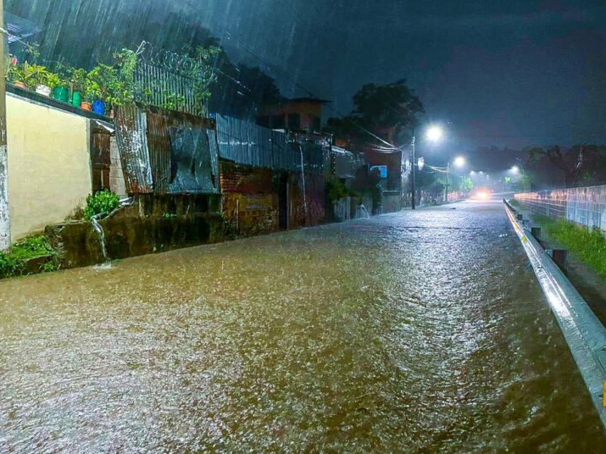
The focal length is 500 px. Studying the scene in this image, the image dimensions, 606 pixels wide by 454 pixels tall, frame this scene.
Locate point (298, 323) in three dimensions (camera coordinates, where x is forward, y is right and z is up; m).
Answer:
(5.09, -0.04, -0.98)

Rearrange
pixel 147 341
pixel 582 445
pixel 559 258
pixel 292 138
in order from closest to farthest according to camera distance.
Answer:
1. pixel 582 445
2. pixel 147 341
3. pixel 559 258
4. pixel 292 138

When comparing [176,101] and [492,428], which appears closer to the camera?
[492,428]

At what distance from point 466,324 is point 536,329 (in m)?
0.63

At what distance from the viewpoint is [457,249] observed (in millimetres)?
11555

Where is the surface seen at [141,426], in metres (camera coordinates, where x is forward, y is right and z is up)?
(2.87, -0.93, -1.14)

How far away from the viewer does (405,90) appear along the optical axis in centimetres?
5288

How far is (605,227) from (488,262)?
3599 mm

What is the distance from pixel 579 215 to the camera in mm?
14731

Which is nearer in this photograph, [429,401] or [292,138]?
[429,401]

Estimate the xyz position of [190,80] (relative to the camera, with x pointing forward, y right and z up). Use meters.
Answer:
(14.98, -3.36, 4.37)

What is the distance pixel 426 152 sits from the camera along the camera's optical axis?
7006cm

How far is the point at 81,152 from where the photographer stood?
11.2 m

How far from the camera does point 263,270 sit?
341 inches

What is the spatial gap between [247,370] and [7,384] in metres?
1.70

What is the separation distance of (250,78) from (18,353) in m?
29.9

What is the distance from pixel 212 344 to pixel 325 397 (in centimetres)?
153

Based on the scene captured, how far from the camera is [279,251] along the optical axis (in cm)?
1162

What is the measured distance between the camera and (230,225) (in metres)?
15.2

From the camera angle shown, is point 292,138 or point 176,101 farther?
point 292,138

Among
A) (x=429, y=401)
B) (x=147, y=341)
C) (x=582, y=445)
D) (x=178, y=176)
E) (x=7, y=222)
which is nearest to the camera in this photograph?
(x=582, y=445)

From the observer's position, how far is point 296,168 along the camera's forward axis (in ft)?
69.9

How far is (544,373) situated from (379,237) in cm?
1158
